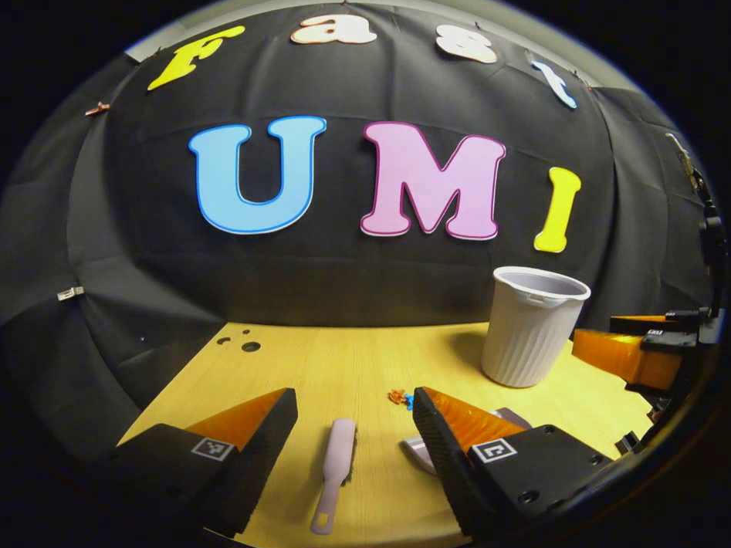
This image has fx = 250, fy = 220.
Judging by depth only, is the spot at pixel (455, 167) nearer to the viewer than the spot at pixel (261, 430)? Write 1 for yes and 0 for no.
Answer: 0
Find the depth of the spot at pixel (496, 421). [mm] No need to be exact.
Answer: About 88mm.
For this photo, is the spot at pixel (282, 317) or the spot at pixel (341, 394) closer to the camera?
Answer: It looks like the spot at pixel (341, 394) is nearer.
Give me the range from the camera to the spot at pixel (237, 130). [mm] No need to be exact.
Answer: The spot at pixel (237, 130) sits about 441mm away.
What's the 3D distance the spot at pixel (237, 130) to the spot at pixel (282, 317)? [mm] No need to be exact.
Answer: 580mm or so.
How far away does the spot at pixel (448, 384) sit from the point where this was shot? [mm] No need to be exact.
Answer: Maybe 457mm.
